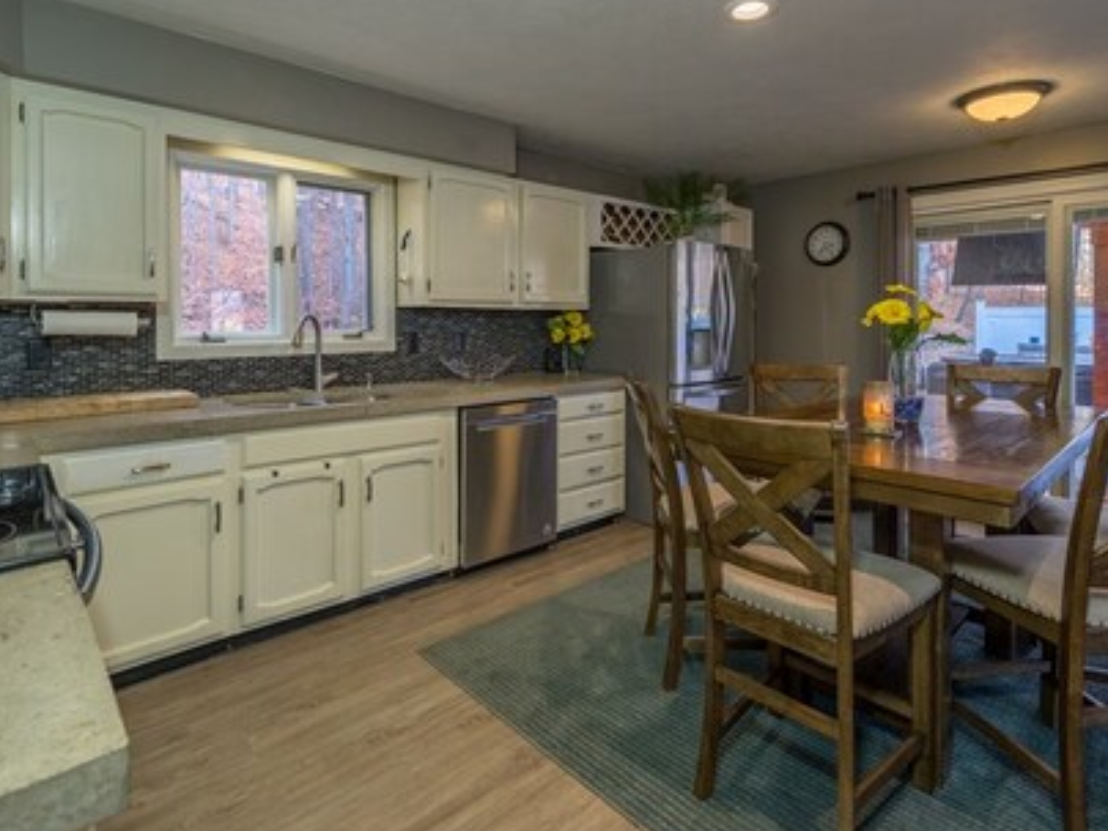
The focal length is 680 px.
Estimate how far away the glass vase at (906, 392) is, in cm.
263.8
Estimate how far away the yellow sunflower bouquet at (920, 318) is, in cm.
244.5
